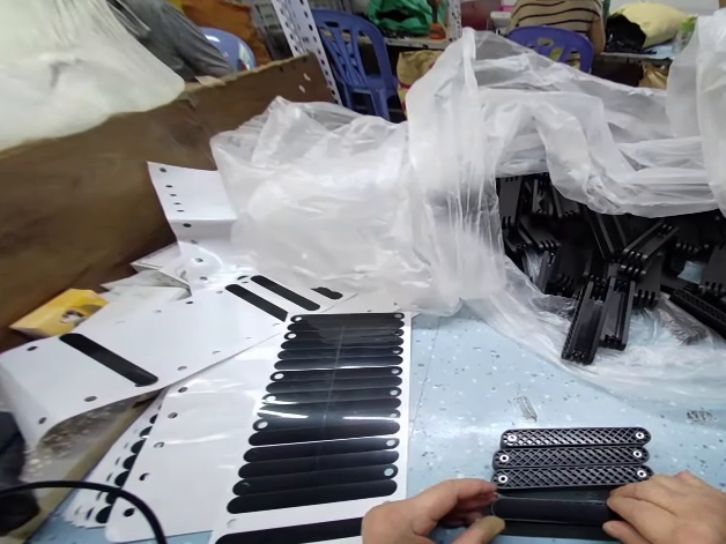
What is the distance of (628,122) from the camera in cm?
44.5

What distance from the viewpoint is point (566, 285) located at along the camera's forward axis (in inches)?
16.05

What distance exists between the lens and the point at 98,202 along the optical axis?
63.9 cm

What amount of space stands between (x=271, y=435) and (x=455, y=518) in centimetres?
20.0

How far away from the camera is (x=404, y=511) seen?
214mm

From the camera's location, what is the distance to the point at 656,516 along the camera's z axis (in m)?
0.15

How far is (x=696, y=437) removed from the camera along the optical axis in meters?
0.24

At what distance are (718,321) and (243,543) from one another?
21.66 inches

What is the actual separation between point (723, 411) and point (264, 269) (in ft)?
1.88

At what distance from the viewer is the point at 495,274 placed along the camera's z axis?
40.9 cm

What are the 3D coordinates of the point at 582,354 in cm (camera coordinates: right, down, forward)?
(23.6, 11.9, 35.0)

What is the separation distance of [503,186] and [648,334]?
394 millimetres

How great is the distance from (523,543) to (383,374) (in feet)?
0.82

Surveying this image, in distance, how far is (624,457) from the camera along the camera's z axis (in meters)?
0.23

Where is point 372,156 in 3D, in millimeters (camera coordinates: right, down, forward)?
(16, -165, 459)

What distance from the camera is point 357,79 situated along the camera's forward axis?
2417mm

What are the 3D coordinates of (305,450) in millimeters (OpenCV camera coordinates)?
(-56, 222, 358)
